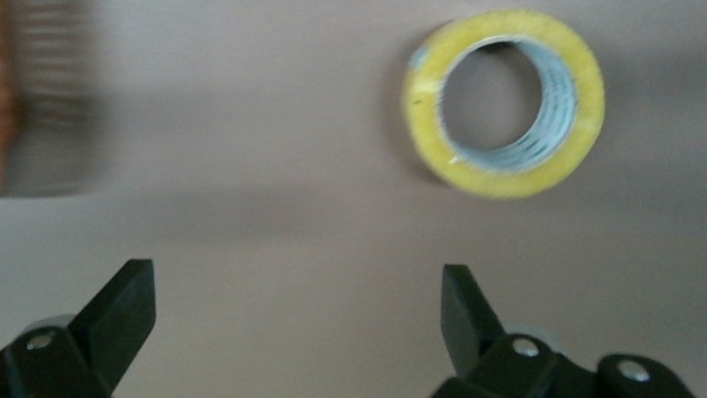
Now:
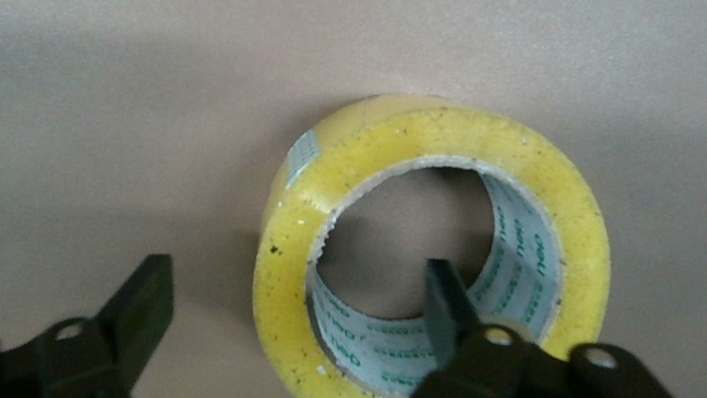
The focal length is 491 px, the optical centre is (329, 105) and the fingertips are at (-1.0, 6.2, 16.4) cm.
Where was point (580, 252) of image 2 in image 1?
[582, 72]
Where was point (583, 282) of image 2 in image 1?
[588, 89]
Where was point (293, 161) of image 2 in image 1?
[414, 62]
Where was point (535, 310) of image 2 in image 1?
[566, 112]
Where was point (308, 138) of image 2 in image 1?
[420, 50]
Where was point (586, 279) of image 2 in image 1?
[589, 87]
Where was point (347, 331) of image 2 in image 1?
[465, 152]
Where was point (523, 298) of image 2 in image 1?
[560, 111]
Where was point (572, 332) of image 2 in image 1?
[587, 119]
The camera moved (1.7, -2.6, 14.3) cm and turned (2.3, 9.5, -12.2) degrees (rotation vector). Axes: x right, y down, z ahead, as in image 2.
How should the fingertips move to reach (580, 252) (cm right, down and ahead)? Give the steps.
Match in image 1: (582, 72)
Lens distortion: small
With the camera's turn undone = (582, 72) rotated by (-2.3, -9.5, 12.2) degrees = (486, 135)
Shift in y = 135 - 252 = -117 px
Pixels from centre = 135 - 105 = 30 px
Depth = (focal length * move down - pixels from centre * move ahead) / shift = (491 * (-2.6) - 30 * 14.3) / (-117) = (-1276.6 - 429) / (-117) = -1705.6 / (-117) = 14.6 cm
Right of the camera = (x - centre x) * depth / focal length = (580 - 329) * 14.6 / 491 = 7.5 cm
Down from the camera = (y - centre y) * depth / focal length = (252 - 105) * 14.6 / 491 = 4.4 cm
From the fingertips = (right, down, depth) - fingertips = (7.5, 4.4, 14.6) - (-1.0, 6.2, 16.4) = (8.5, -1.8, -1.8) cm
If I closed now, would that point be between the fingertips? no
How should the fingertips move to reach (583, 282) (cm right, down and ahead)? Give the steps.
Match in image 1: (588, 89)
Lens distortion: small
With the camera's turn undone = (588, 89) rotated by (-2.3, -9.5, 12.2) degrees = (488, 152)
Shift in y = 152 - 282 = -130 px
Pixels from centre = 152 - 105 = 47 px
Depth = (focal length * move down - pixels from centre * move ahead) / shift = (491 * (-2.6) - 47 * 14.3) / (-130) = (-1276.6 - 672.1) / (-130) = -1948.7 / (-130) = 15.0 cm
Right of the camera: about 7.9 cm
Down from the camera: about 5.5 cm
From the fingertips = (right, down, depth) - fingertips = (7.9, 5.5, 15.0) - (-1.0, 6.2, 16.4) = (8.9, -0.7, -1.4) cm
If I closed now, would that point be between the fingertips? no
